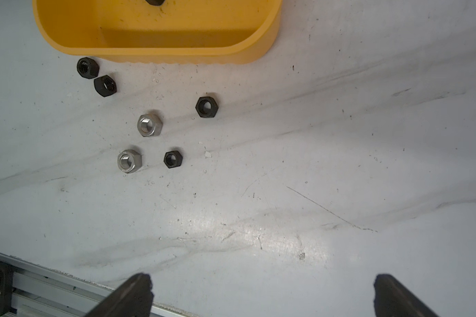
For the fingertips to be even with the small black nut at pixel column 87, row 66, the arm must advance 24 cm.
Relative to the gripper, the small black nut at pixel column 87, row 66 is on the left.
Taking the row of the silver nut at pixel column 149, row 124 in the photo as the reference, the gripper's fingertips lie below it.
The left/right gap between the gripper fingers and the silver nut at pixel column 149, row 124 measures 14 cm to the left.
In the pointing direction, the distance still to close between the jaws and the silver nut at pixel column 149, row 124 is 20 cm.
